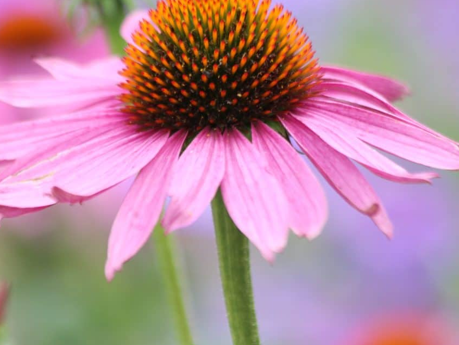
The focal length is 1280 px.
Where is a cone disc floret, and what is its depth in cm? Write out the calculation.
Position in the image: (217, 61)
Edges: (123, 73), (310, 48)
Span in pixels = √((310 − 123)² + (73 − 48)²) = 189 px
Actual span ≈ 3.2 cm
Distance = focal length × actual span ÷ span in pixels = 1280 × 3.2 ÷ 189 = 21.7 cm
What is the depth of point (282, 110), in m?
0.21
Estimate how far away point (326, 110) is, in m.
0.21
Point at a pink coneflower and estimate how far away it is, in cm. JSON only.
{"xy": [206, 129], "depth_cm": 20.6}
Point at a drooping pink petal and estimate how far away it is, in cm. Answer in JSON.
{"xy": [76, 168], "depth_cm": 20.3}
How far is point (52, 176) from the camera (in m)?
0.20
